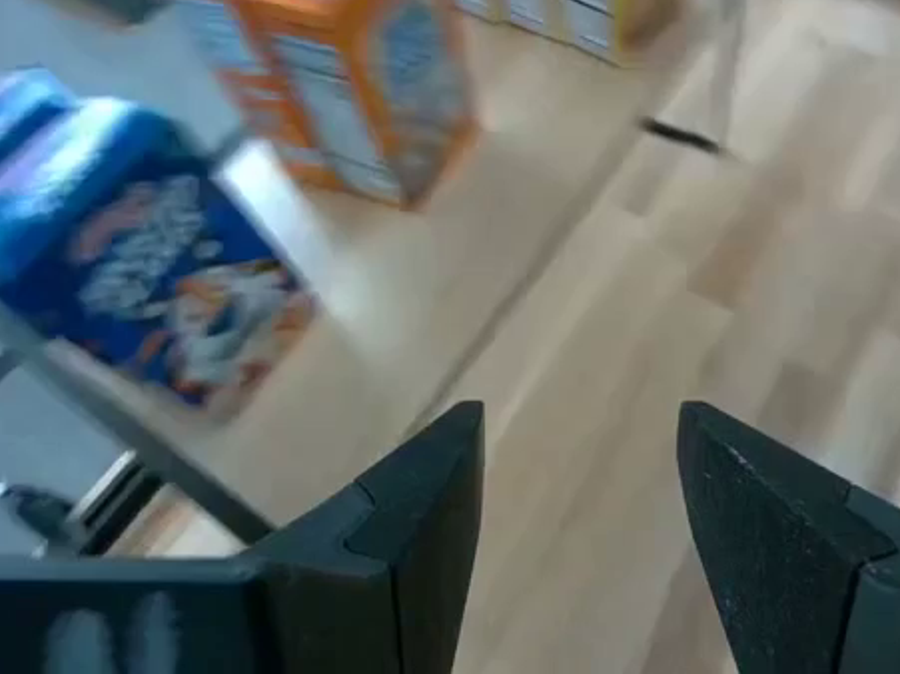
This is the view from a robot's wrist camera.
width of the blue cereal box near [102, 236] in scene ... 7 cm
length of the blue cereal box near [102, 236] ... 12 cm
